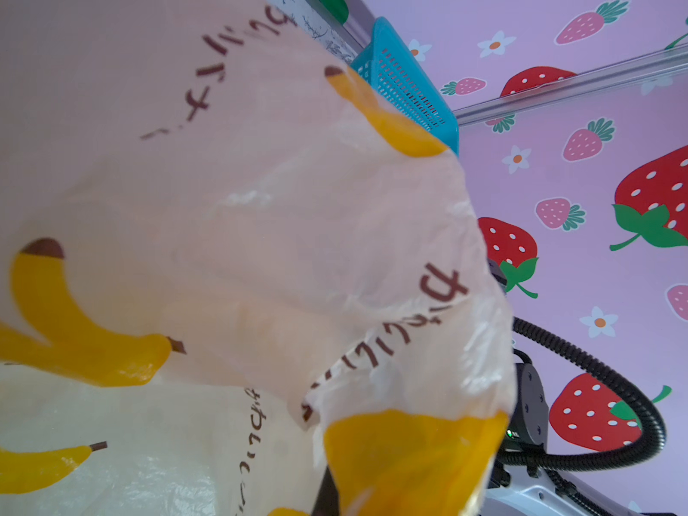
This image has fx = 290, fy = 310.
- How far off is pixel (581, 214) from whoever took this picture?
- roughly 62.6 cm
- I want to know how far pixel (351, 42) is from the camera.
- roughly 48.5 cm
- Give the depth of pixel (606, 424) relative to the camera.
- roughly 58.7 cm
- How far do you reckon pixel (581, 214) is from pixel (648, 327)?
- roughly 24.8 cm
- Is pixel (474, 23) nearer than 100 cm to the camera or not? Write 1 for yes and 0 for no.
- 1
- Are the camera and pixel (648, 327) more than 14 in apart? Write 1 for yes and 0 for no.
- 1
